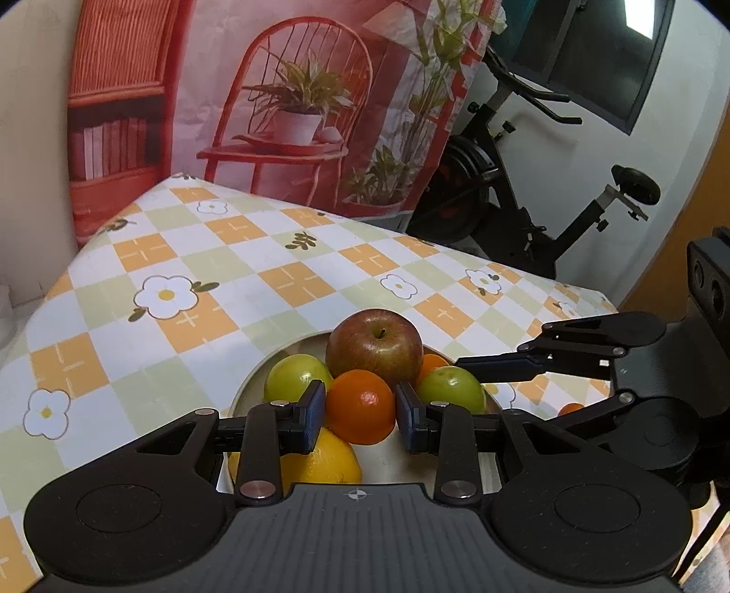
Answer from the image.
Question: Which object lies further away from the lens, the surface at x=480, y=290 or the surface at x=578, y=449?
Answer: the surface at x=480, y=290

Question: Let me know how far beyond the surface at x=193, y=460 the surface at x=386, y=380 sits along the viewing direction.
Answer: roughly 133 mm

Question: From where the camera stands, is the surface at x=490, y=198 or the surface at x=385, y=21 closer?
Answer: the surface at x=385, y=21

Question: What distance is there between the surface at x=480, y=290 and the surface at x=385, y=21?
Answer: roughly 758 mm

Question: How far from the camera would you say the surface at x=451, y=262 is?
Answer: roughly 466 mm

